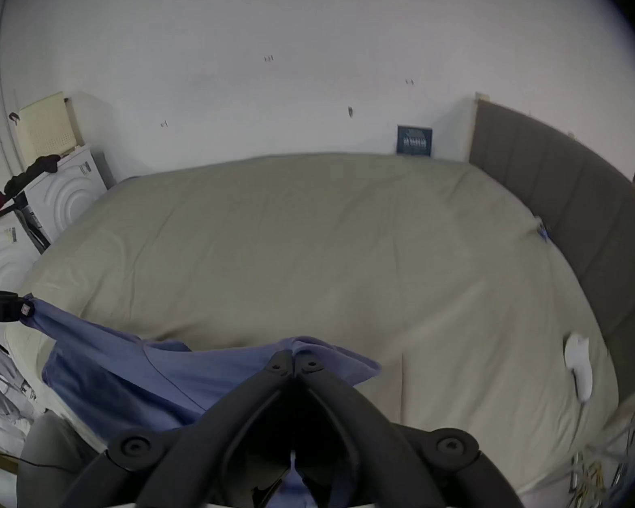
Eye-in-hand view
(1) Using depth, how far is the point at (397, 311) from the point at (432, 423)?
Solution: Approx. 18.5 cm
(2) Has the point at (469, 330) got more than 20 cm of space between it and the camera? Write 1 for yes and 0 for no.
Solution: 1
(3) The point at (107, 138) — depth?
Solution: Approx. 95.2 cm
